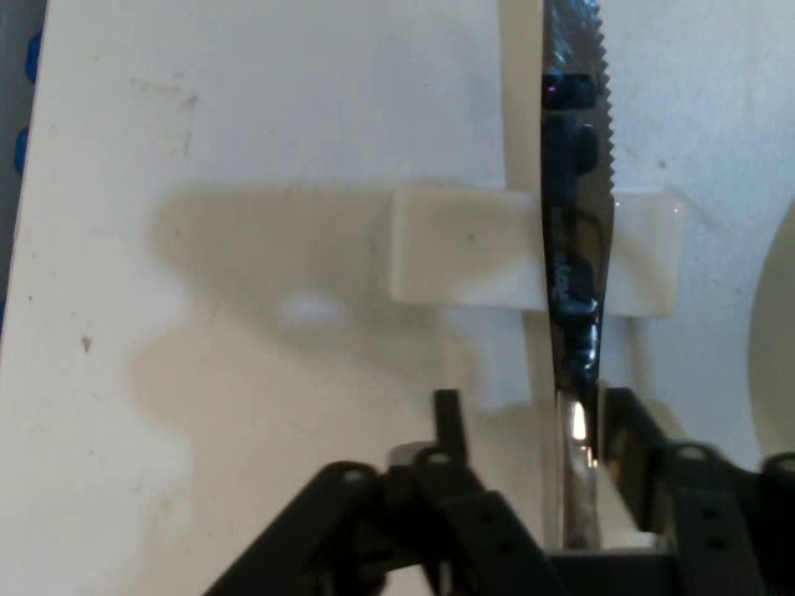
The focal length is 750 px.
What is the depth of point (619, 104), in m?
0.202
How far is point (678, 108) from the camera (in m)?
0.201
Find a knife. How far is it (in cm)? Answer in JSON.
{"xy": [578, 201], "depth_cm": 18.9}
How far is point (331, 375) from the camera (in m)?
0.220
